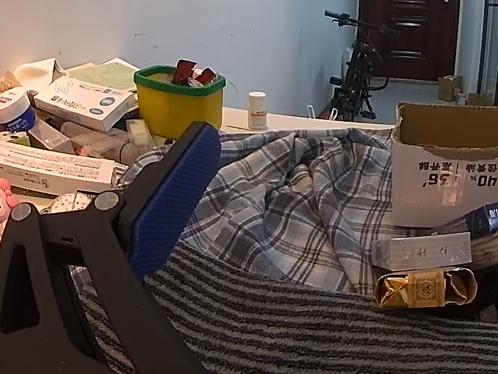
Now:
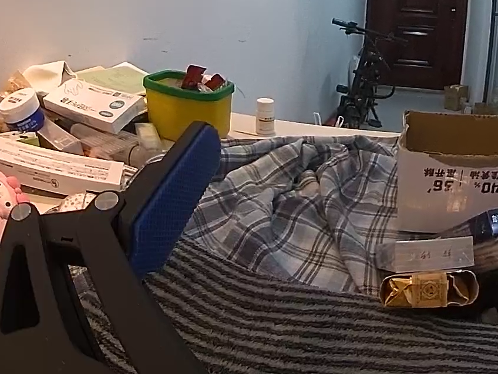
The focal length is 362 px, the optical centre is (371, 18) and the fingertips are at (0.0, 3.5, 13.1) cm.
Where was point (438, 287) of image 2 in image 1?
[435, 286]
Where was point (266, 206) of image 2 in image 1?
[259, 203]
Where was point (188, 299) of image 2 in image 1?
[179, 302]
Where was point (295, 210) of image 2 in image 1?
[288, 206]
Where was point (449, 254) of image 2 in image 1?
[446, 251]
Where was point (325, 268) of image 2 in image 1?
[320, 266]
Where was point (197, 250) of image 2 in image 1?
[187, 250]
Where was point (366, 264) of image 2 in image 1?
[361, 261]
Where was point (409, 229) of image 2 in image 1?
[404, 224]
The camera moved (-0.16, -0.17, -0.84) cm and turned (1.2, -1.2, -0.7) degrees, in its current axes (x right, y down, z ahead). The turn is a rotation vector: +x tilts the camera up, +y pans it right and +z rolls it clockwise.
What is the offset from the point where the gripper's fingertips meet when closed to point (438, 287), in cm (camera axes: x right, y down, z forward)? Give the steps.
In image 1: (435, 286)
Lens distortion: too large to triangulate
Depth by eye: about 15.9 cm
Right of the camera: about 3.8 cm
Down from the camera: about 15.0 cm
Offset = (right, down, depth) - fingertips = (3.8, 15.0, 15.9) - (0.0, 3.5, 13.1) = (3.8, 11.5, 2.8) cm
Between the fingers? no
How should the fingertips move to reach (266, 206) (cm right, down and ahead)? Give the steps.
In image 1: (259, 203)
Lens distortion: too large to triangulate
Depth by eye: about 29.9 cm
Right of the camera: about -9.9 cm
Down from the camera: about 17.8 cm
Offset = (right, down, depth) - fingertips = (-9.9, 17.8, 29.9) - (0.0, 3.5, 13.1) = (-9.9, 14.3, 16.8) cm
Between the fingers? no
